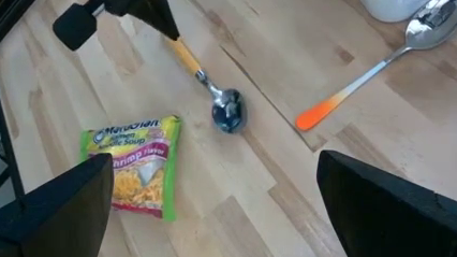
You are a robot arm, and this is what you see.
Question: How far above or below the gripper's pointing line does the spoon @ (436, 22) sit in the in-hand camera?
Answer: up 2.5 centimetres

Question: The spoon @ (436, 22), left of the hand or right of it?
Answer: right

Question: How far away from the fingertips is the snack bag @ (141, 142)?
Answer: 28.1 centimetres

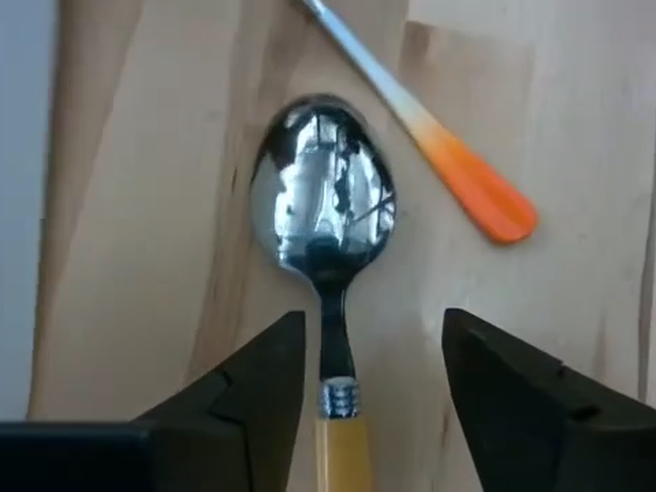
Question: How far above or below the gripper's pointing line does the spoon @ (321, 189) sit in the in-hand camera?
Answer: up 3.1 centimetres

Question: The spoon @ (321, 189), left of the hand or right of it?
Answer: left

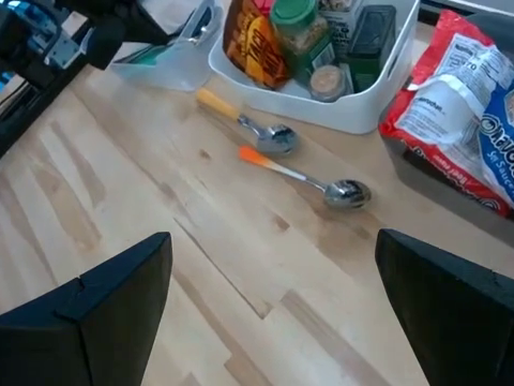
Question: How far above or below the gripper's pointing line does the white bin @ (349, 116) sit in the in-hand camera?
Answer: up 0.5 centimetres

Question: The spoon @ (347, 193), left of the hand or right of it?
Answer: right

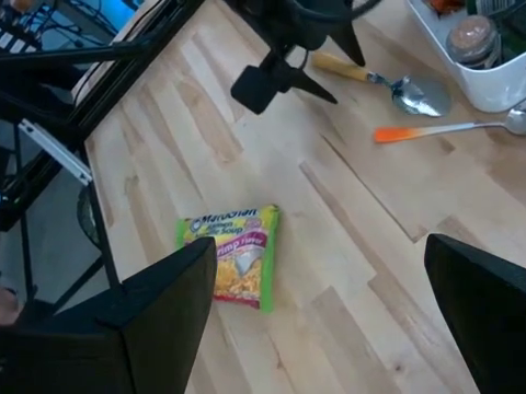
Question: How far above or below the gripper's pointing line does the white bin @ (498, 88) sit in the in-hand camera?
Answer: up 3.6 centimetres

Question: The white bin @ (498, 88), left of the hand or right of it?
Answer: right

